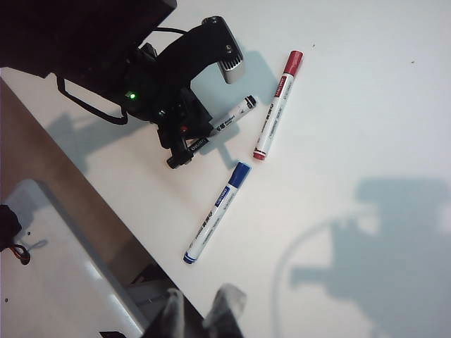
[request] Does the red-ended white marker at (277, 105) appear to the left of the jaws?
A) Yes
B) No
[reply] B
[request] in the photo, which way should the gripper shift sideways to get in line with the blue marker at (242, 169)?
A) left
B) right
[reply] B
[request] I need the image direction: is the red-ended white marker at (277, 105) up or down from the blue marker at (242, 169) in this shot?
A) up
B) down
[reply] A
